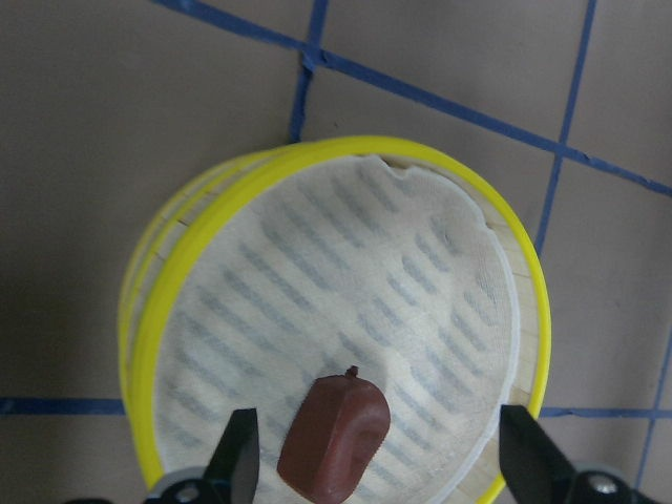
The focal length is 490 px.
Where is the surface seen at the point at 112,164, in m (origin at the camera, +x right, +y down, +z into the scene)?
(-0.132, -0.050, 0.279)

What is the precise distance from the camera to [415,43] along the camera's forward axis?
0.345 m

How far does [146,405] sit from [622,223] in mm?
458

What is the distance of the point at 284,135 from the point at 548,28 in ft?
0.795

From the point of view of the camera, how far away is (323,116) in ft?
1.074

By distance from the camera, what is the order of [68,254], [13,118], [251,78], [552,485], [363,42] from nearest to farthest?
[552,485] < [13,118] < [68,254] < [251,78] < [363,42]

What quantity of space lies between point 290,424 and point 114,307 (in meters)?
0.130

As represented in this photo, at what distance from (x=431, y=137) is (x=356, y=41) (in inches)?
3.47

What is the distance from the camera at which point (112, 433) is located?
305 mm

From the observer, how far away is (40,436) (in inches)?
11.33

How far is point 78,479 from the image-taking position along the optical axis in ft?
0.987

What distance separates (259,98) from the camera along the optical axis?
307 mm

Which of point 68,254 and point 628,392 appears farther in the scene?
point 628,392

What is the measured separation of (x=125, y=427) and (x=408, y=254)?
0.684ft

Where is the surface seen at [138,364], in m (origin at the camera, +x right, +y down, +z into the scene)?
(-0.080, 0.044, 0.191)

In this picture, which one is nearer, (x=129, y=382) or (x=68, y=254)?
(x=129, y=382)

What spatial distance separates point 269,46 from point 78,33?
0.105 m

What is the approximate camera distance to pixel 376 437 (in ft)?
0.824

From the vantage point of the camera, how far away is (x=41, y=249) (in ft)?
0.892

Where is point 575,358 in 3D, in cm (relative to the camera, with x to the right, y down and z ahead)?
(22.8, 10.5, 48.3)

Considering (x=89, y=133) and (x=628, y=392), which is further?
(x=628, y=392)

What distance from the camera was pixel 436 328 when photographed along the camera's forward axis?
11.27 inches

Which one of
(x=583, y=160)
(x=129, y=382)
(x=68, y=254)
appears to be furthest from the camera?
(x=583, y=160)
